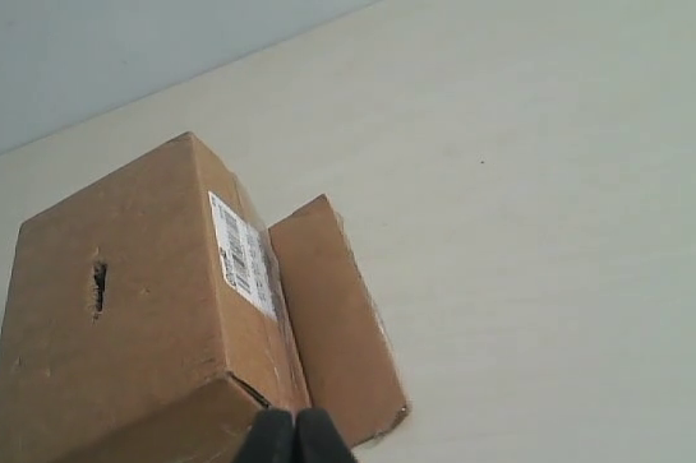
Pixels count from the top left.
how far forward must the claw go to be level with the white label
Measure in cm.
23.1 cm

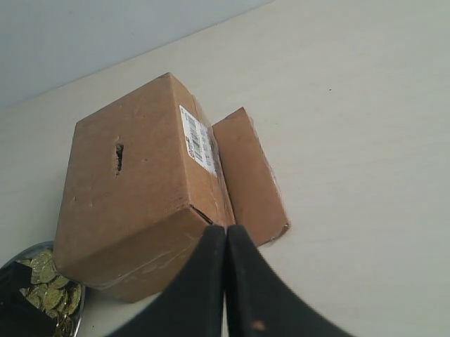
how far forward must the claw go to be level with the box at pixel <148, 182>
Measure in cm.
16.7 cm

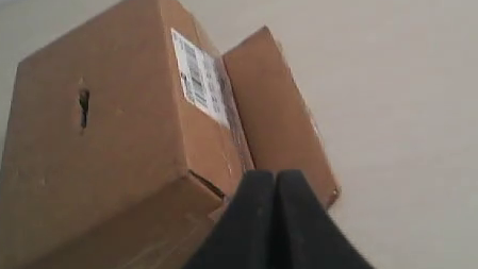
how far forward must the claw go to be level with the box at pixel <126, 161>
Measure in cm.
15.7 cm

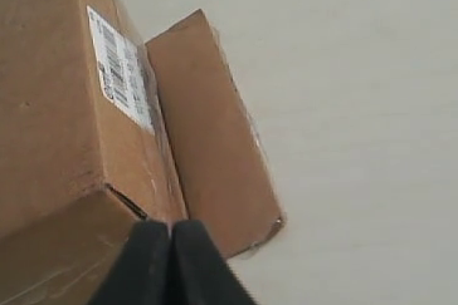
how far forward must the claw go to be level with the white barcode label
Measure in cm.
22.7 cm

